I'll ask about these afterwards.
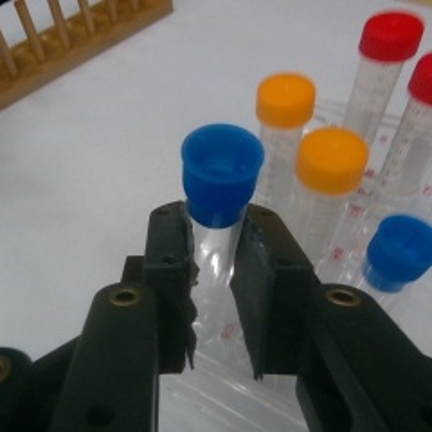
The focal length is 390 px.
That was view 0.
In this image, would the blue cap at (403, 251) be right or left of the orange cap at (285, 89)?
right
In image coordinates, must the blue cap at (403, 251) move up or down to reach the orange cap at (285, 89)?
up
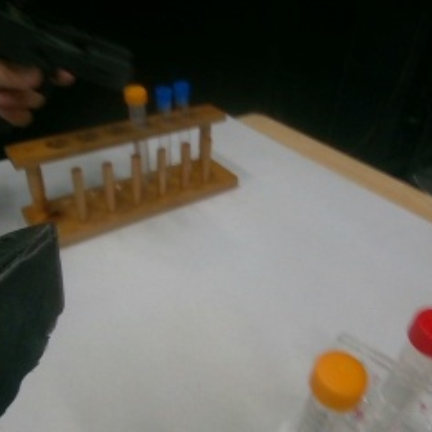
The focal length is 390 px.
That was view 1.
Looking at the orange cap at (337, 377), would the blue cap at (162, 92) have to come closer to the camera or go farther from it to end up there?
closer
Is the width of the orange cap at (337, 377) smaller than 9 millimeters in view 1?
nope
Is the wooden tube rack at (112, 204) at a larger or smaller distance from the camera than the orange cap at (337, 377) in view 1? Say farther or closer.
farther
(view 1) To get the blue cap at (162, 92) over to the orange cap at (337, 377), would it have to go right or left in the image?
right
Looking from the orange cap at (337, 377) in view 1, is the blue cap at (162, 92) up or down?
up
